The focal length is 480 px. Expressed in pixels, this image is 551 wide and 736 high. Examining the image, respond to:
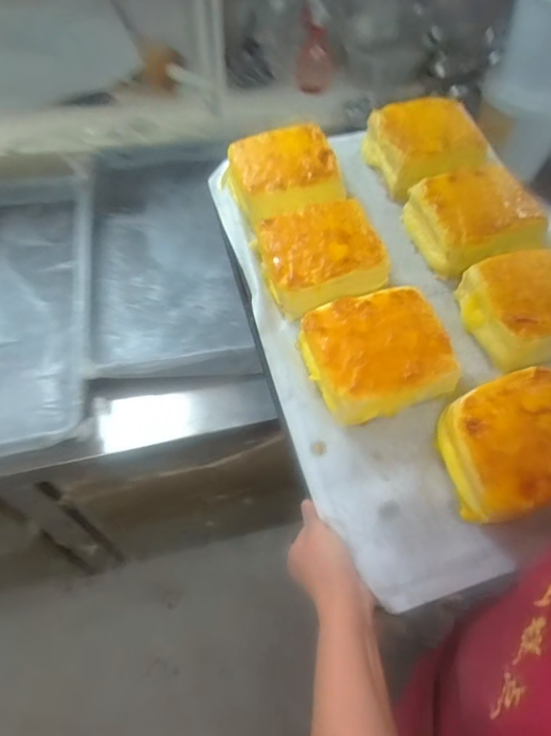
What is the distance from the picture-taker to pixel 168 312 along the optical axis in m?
0.826

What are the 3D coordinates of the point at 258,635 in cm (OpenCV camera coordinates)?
(-3.9, 61.5, 110.4)

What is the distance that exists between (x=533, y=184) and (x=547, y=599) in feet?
2.842

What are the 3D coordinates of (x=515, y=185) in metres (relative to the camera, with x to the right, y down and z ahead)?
(0.269, -0.204, 0.535)

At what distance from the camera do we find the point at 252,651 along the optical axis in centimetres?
109.1

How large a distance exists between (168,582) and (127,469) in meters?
0.577

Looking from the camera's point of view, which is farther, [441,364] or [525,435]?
[441,364]

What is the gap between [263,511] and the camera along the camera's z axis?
1.080 meters

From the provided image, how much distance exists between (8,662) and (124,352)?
0.856 m

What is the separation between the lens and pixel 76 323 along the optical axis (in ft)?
2.533

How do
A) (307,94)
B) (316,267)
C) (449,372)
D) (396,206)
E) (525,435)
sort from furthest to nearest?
(307,94), (396,206), (316,267), (449,372), (525,435)

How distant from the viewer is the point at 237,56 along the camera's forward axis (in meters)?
1.027

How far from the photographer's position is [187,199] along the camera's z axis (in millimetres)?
974

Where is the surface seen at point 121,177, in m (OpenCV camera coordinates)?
(-0.304, -0.377, 0.979)

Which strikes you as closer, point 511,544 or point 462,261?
point 511,544

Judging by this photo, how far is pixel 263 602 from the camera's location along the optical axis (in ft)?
3.707

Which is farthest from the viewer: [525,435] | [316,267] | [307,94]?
[307,94]

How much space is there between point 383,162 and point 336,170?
7.9 centimetres

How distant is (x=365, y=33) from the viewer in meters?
0.949

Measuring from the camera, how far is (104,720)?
1069 mm

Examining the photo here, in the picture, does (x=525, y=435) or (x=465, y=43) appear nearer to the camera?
(x=525, y=435)

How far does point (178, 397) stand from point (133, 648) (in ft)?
2.471

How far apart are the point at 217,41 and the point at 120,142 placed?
282 mm
